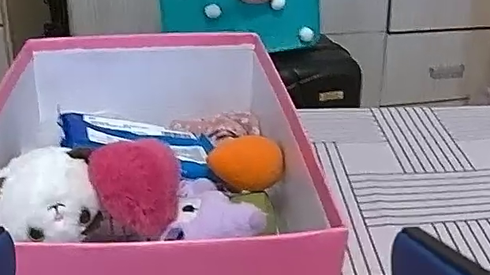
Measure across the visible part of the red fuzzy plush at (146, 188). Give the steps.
True size: about 5.3 cm
Edge pixels: (98, 198), (181, 181)
Size in pixels = sqrt((181 - 98)^2 + (198 - 181)^2) = 85 px
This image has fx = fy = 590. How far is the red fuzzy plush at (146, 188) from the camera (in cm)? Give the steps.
Depth = focal length * true size / size in pixels = 590 * 5.3 / 85 = 36.8 cm
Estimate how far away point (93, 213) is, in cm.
37.3
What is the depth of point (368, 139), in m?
0.573
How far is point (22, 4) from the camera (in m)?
1.391
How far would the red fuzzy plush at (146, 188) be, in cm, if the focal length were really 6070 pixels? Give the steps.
Depth = focal length * true size / size in pixels = 6070 * 5.3 / 85 = 378.5 cm
